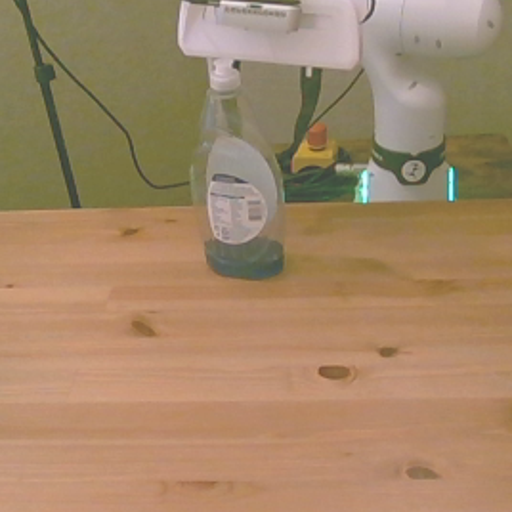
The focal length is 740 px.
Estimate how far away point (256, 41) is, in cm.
79.4
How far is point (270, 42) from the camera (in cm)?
79.1
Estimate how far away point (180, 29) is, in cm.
80.4
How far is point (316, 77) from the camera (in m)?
0.804
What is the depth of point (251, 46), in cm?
79.7
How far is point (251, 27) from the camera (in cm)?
78.9
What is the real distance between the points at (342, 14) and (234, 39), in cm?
12.1
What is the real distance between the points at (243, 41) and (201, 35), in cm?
4.7
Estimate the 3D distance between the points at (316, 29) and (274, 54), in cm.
5.3
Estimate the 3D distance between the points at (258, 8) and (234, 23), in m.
0.031
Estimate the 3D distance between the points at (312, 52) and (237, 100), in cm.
10.9
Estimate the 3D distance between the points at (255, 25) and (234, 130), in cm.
12.1
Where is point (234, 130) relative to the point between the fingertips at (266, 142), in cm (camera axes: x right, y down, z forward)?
-3.7, -1.2, -1.0
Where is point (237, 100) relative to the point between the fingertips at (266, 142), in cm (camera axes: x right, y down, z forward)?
-3.2, -4.6, -1.3
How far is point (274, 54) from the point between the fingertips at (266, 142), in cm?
10.6
